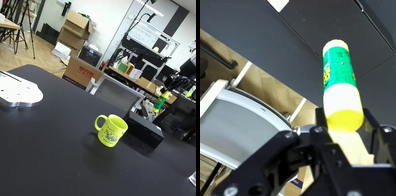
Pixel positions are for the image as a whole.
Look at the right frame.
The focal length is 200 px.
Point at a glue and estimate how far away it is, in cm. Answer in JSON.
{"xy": [339, 70], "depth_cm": 18.3}
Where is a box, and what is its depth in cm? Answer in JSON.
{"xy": [345, 32], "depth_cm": 30.5}
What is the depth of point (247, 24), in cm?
41.3
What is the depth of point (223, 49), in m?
1.34
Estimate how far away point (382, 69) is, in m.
0.42
